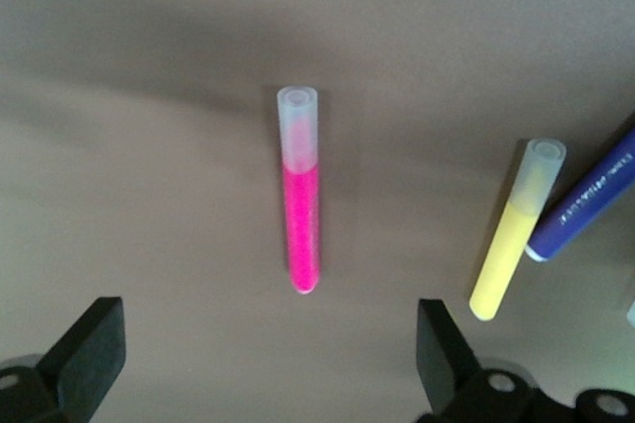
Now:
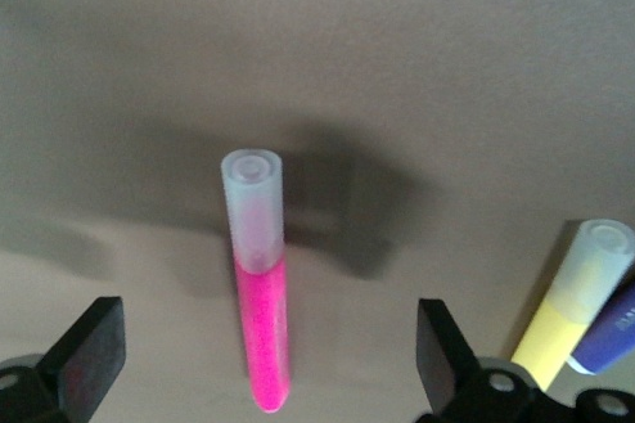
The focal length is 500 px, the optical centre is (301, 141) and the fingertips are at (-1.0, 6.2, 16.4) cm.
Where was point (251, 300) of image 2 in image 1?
[294, 194]
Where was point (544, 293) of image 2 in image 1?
[507, 197]
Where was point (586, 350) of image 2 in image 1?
[539, 240]
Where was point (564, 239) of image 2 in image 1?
[518, 154]
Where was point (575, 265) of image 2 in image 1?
[526, 173]
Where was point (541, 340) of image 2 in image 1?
[507, 233]
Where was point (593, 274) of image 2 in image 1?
[538, 178]
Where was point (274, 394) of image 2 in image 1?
[308, 275]
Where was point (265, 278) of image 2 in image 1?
[305, 177]
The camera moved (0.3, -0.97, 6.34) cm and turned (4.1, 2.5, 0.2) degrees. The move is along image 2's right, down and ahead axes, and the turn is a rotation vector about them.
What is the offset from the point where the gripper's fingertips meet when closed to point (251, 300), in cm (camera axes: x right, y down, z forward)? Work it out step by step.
Match in image 1: (294, 194)
Lens distortion: small
Without the rotation = (294, 194) rotated by (-4.1, -2.5, -0.2) degrees = (272, 231)
Parallax in y = 231 - 300 = -69 px
Pixels from centre = 231 - 141 = 90 px
Depth = (focal length × move down - pixels from centre × move ahead) / parallax = (500 × (-0.97) - 90 × 6.34) / (-69) = (-485 - 570.6) / (-69) = -1055.6 / (-69) = 15.3 cm
Right of the camera = (x - centre x) × depth / focal length = (251 - 301) × 15.3 / 500 = -1.5 cm
Down from the camera = (y - centre y) × depth / focal length = (300 - 141) × 15.3 / 500 = 4.9 cm
Offset = (right, down, depth) - fingertips = (-1.5, 4.9, 15.3) - (-1.0, 6.2, 16.4) = (-0.5, -1.3, -1.1) cm
Would the fingertips close on that exact spot? maybe
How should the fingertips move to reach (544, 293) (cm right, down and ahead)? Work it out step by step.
Match in image 1: (507, 197)
Lens distortion: small
Without the rotation = (507, 197) rotated by (-4.1, -2.5, -0.2) degrees = (484, 232)
Parallax in y = 232 - 293 = -61 px
Pixels from centre = 232 - 141 = 91 px
Depth = (focal length × move down - pixels from centre × move ahead) / parallax = (500 × (-0.97) - 91 × 6.34) / (-61) = (-485 - 576.94) / (-61) = -1061.94 / (-61) = 17.4 cm
Right of the camera = (x - centre x) × depth / focal length = (544 - 301) × 17.4 / 500 = 8.5 cm
Down from the camera = (y - centre y) × depth / focal length = (293 - 141) × 17.4 / 500 = 5.3 cm
Offset = (right, down, depth) - fingertips = (8.5, 5.3, 17.4) - (-1.0, 6.2, 16.4) = (9.5, -0.9, 1.0) cm
Would the fingertips close on that exact spot? no
